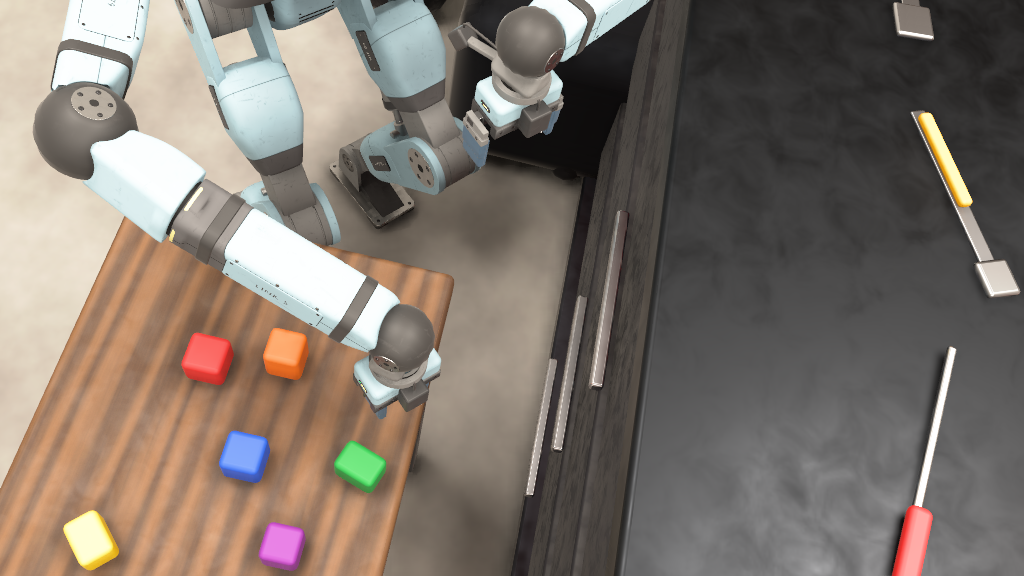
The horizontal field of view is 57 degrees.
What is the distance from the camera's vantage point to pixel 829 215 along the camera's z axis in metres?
1.159

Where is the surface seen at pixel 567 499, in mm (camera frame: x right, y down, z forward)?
(95, 364, 1615)

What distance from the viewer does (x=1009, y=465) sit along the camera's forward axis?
1039 millimetres

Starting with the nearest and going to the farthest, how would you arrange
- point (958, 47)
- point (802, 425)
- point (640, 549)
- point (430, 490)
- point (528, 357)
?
point (640, 549) < point (802, 425) < point (958, 47) < point (430, 490) < point (528, 357)

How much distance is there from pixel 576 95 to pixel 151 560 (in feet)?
4.775

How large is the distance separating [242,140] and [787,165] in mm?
1008

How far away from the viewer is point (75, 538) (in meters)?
1.137

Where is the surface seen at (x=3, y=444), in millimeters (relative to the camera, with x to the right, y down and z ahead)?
(-1114, 343, 2058)

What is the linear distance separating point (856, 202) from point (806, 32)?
275 mm

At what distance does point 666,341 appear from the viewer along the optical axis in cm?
104.8

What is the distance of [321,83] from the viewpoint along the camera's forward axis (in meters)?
2.616

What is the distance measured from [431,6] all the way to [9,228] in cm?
123.9

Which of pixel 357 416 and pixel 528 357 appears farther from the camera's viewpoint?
pixel 528 357

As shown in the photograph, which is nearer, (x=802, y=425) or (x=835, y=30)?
(x=802, y=425)

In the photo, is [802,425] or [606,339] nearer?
[802,425]

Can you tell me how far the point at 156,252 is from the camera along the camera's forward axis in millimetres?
1368

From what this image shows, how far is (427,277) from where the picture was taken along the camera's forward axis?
1413 mm

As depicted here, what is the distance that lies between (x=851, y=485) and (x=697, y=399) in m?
0.185

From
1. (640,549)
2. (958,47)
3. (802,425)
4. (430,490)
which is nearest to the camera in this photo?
(640,549)

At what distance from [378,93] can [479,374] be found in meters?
0.878

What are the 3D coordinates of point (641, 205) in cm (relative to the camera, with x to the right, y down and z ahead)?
(21.5, -13.7, 156.2)

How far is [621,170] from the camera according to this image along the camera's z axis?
6.326ft

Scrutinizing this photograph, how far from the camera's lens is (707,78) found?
1.232 metres
